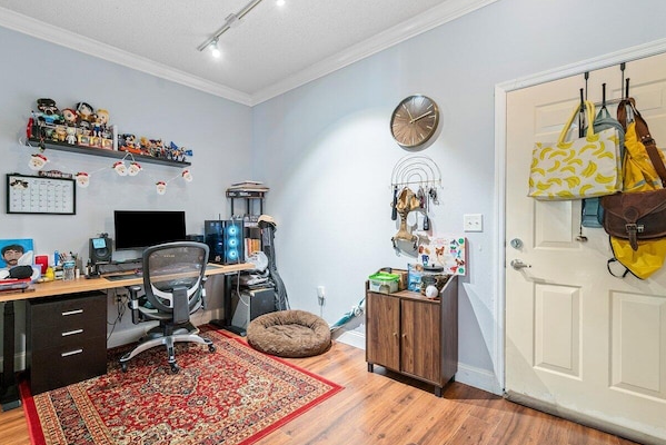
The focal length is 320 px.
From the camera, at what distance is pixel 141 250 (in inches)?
125

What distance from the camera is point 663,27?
64.0 inches

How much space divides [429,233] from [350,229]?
0.79 meters

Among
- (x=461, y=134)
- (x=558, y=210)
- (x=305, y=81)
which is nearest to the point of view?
(x=558, y=210)

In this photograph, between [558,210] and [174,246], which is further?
[174,246]

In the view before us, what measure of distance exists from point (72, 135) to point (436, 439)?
133 inches

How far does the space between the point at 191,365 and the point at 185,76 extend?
2882mm

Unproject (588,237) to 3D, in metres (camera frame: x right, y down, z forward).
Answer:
(1.47, 0.09, 1.83)

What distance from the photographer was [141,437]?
1737 millimetres

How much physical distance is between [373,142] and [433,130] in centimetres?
58

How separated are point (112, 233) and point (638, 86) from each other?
400cm

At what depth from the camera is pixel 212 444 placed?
1.68 meters

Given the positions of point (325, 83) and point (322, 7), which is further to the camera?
point (325, 83)

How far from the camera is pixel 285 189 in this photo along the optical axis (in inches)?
145

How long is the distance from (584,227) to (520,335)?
2.55 ft

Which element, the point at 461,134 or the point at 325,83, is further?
the point at 325,83

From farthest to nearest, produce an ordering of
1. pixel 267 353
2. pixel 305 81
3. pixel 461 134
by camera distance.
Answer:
pixel 305 81
pixel 267 353
pixel 461 134

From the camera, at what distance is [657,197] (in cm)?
156

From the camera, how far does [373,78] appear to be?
283 centimetres

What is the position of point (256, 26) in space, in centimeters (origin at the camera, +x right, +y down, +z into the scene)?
(-62, -159, 259)

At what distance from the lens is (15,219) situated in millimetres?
2516

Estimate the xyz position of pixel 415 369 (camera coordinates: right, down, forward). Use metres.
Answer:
(0.57, 1.01, 2.21)

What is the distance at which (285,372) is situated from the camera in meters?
2.47
